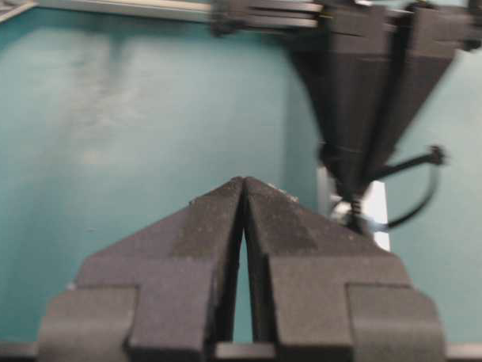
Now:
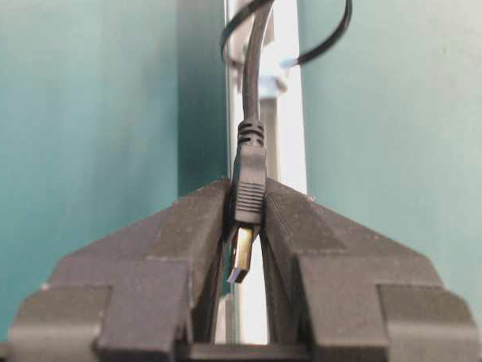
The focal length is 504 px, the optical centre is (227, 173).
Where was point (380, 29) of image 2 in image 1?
[443, 210]
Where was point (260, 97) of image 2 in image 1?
hidden
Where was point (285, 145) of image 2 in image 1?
hidden
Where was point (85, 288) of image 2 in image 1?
on the gripper
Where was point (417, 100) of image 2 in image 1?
[479, 269]
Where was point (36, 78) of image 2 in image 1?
hidden
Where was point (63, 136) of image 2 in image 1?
hidden
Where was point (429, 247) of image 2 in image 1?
out of view
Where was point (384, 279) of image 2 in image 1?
on the gripper
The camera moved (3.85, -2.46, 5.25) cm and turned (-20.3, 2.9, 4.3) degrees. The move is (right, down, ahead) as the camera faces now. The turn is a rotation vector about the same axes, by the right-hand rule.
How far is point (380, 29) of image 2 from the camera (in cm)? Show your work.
In image 1: (443, 210)
Lens distortion: small
With the camera's turn undone = (443, 210) rotated by (20.3, -2.9, -4.3) degrees = (417, 13)
Shift in x = 417 − 380 = 37 px
Pixels from centre = 417 − 227 = 190 px
Depth = (focal length × move right − pixels from centre × move ahead) ÷ shift = (504 × 3.85 − 190 × 5.25) ÷ 37 = (1940.4 − 997.5) ÷ 37 = 942.9 ÷ 37 = 25.5 cm
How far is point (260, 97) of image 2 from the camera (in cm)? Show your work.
In image 1: hidden, so can't triangulate
Depth by eye ≈ 20.5 cm
